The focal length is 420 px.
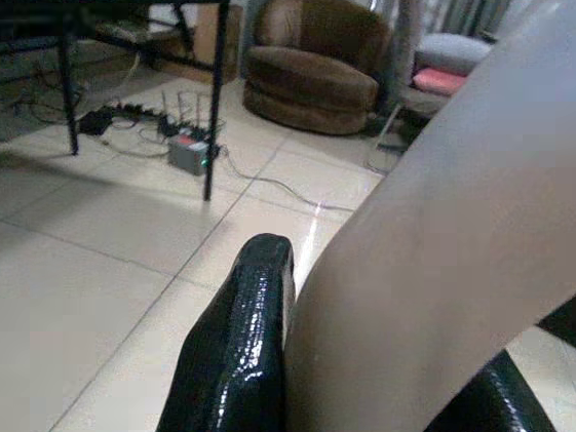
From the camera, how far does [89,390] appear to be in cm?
77.0

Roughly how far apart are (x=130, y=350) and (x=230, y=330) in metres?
0.888

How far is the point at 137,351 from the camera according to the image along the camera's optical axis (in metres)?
0.851

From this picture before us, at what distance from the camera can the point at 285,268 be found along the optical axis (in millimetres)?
79

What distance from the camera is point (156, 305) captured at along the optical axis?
95.6 centimetres

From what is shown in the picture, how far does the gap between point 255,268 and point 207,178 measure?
1288 millimetres

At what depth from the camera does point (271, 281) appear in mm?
71

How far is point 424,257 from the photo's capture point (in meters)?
0.059

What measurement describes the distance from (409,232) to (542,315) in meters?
0.020

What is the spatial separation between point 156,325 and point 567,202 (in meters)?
0.948

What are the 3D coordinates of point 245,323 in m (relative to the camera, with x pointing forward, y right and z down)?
(0.061, -0.006, 0.016)

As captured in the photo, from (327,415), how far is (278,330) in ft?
0.045

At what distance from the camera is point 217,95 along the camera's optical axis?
1196 millimetres

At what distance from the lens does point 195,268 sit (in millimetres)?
1082

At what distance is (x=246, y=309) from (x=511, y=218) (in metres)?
0.039

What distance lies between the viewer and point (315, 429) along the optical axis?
0.200 ft

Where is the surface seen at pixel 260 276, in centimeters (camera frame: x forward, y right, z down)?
(7.2, -0.5, 1.0)

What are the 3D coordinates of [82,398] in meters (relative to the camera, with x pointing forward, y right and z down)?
(0.756, -0.371, 0.331)
